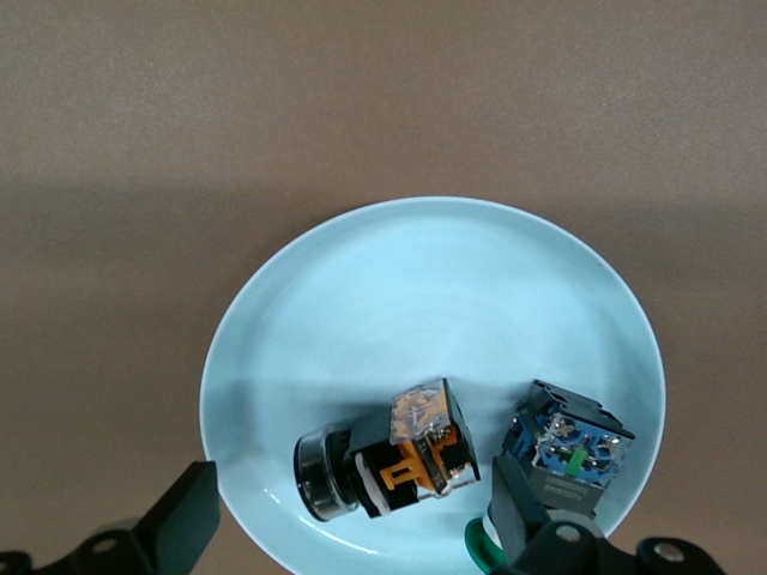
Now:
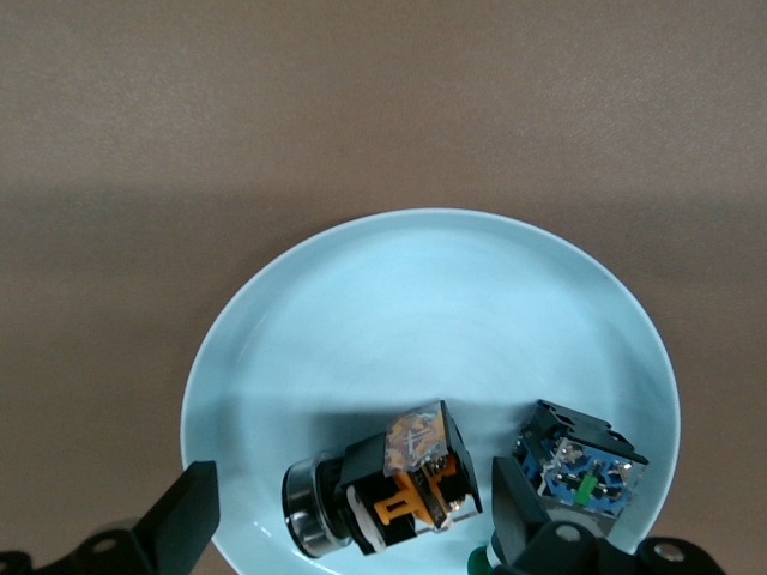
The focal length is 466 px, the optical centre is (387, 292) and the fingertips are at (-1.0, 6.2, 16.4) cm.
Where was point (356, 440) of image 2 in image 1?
[363, 414]
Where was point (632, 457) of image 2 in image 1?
[620, 432]
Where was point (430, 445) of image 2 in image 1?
[433, 417]
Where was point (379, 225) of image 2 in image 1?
[388, 212]
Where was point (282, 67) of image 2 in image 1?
[301, 61]
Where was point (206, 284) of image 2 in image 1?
[224, 266]
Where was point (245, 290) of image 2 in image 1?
[262, 270]
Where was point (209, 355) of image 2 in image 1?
[226, 335]
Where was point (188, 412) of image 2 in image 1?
[206, 393]
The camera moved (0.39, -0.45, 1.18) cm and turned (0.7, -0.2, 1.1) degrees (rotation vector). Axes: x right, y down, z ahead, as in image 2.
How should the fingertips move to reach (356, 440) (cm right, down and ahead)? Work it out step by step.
Match in image 1: (363, 414)
Lens distortion: small
Without the rotation = (363, 414) rotated by (-0.7, 0.2, -1.1) degrees = (367, 421)
Shift in y = 421 - 440 = -19 px
Pixels from centre = 421 - 292 = 129 px
Depth = (focal length * move down - pixels from centre * move ahead) / shift = (466 * (-0.45) - 129 * 1.18) / (-19) = (-209.7 - 152.22) / (-19) = -361.92 / (-19) = 19.0 cm
Right of the camera = (x - centre x) * depth / focal length = (356 - 387) * 19.0 / 466 = -1.3 cm
Down from the camera = (y - centre y) * depth / focal length = (440 - 292) * 19.0 / 466 = 6.0 cm
From the fingertips = (right, down, depth) - fingertips = (-1.3, 6.0, 19.0) - (-1.0, 6.2, 16.4) = (-0.3, -0.2, 2.6) cm
Is that point where the fingertips would close? no
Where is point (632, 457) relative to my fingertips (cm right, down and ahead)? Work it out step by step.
Match in image 1: (620, 432)
Lens distortion: small
Without the rotation = (620, 432) rotated by (-0.7, 0.2, -1.1) degrees = (626, 434)
Shift in y = 434 - 457 = -23 px
Pixels from centre = 434 - 292 = 142 px
Depth = (focal length * move down - pixels from centre * move ahead) / shift = (466 * (-0.45) - 142 * 1.18) / (-23) = (-209.7 - 167.56) / (-23) = -377.26 / (-23) = 16.4 cm
Right of the camera = (x - centre x) * depth / focal length = (632 - 387) * 16.4 / 466 = 8.6 cm
Down from the camera = (y - centre y) * depth / focal length = (457 - 292) * 16.4 / 466 = 5.8 cm
From the fingertips = (right, down, depth) - fingertips = (8.6, 5.8, 16.4) - (-1.0, 6.2, 16.4) = (9.6, -0.4, 0.0) cm
Is that point where the fingertips would close? no
